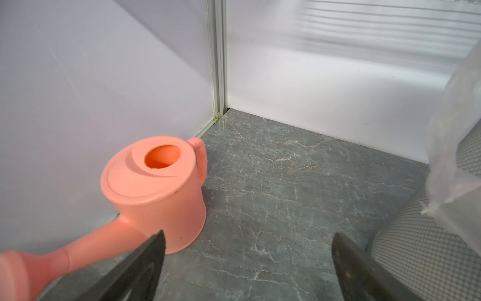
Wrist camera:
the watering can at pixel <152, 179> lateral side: left
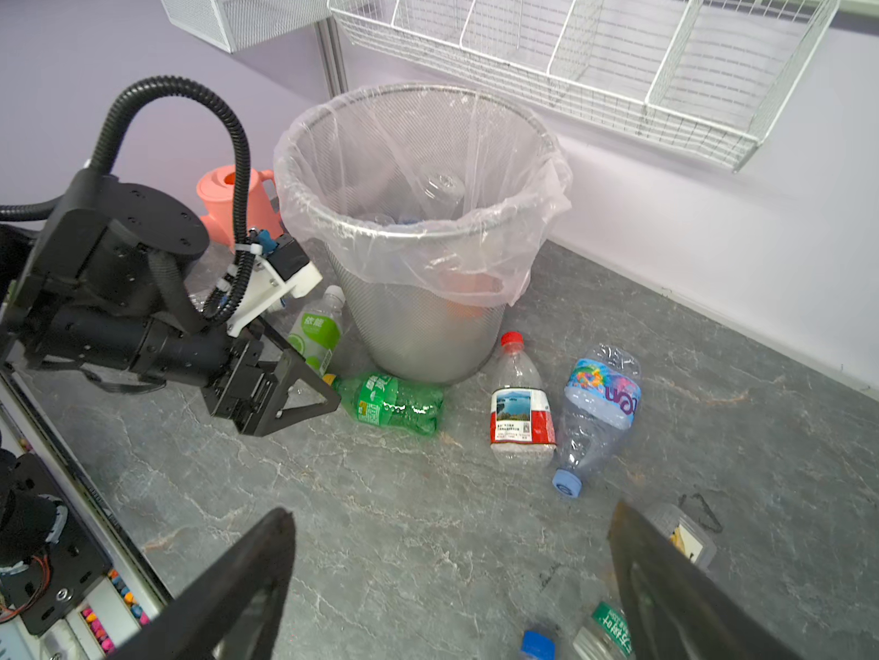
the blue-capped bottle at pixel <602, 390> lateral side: right
